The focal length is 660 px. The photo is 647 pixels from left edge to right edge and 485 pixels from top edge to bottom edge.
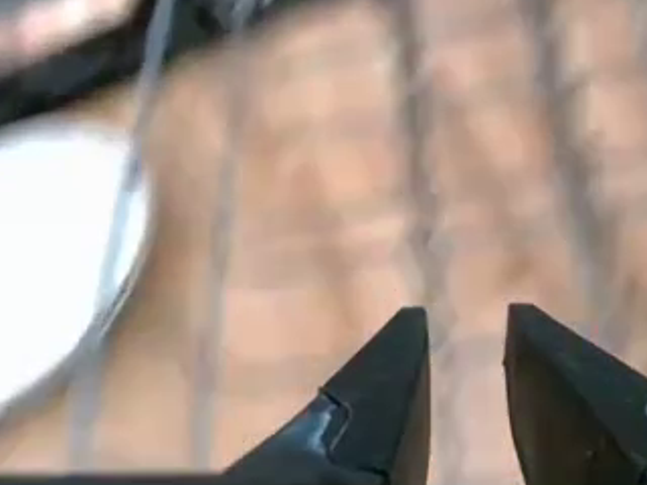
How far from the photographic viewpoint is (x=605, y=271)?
0.35m

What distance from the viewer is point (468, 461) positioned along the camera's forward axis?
331 millimetres

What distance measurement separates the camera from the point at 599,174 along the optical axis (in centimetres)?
38.5

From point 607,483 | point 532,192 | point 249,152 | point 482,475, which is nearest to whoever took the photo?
point 607,483

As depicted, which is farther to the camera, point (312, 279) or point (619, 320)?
point (312, 279)

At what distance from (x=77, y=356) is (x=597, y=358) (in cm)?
43.2

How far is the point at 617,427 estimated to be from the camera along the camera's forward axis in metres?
0.06

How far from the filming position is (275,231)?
0.46 metres

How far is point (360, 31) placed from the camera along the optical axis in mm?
530

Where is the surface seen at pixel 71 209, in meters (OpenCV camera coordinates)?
(-0.185, -0.025, 0.512)

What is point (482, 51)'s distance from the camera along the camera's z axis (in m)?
0.47

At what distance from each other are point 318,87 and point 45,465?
1.046ft

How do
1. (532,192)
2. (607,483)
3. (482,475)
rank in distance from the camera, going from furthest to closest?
(532,192), (482,475), (607,483)

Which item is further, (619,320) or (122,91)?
(122,91)

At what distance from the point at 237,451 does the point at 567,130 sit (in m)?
0.28

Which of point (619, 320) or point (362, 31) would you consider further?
point (362, 31)

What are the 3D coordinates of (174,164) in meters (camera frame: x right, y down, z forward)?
(-0.113, -0.061, 0.525)

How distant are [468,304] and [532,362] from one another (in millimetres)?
296

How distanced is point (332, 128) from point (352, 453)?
440 millimetres

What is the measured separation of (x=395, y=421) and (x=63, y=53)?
2.077 feet

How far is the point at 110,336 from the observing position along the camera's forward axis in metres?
0.46

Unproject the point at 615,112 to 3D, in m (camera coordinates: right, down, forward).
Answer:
(0.190, -0.085, 0.403)

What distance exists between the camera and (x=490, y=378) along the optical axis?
0.35 meters
